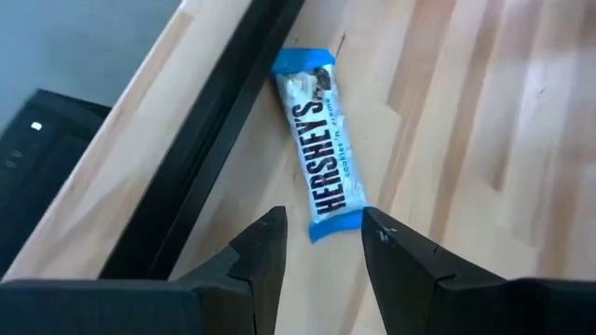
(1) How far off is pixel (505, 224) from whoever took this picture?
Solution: Roughly 8.2 inches from the viewpoint.
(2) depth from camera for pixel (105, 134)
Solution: It's 4.5 inches away.
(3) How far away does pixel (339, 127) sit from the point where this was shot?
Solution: About 5.7 inches from the camera.
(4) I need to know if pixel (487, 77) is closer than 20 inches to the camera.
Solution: Yes.
